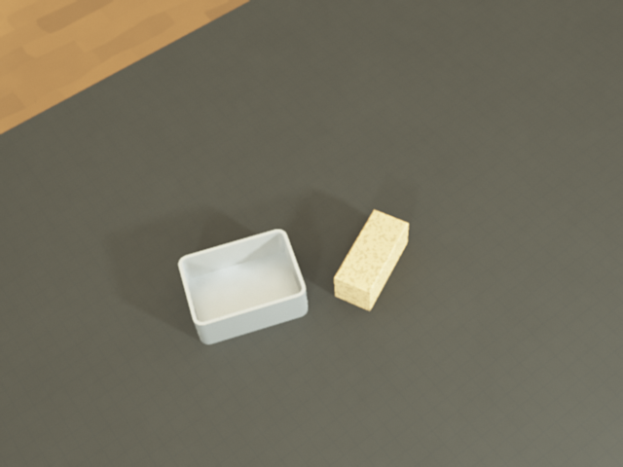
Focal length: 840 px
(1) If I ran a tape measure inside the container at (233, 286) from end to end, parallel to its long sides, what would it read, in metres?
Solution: 0.06
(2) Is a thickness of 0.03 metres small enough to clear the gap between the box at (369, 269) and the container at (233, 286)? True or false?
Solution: False
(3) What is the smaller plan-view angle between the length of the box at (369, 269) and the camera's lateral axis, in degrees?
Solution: 62
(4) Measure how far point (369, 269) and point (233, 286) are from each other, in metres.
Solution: 0.09
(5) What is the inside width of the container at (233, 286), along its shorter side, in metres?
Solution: 0.05
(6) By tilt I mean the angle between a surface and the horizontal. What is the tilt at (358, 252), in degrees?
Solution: 0
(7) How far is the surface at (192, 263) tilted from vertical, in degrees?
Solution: 0
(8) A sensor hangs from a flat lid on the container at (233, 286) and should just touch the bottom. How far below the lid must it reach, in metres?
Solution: 0.02
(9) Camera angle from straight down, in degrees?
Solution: 34
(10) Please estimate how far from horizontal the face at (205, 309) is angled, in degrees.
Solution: 0
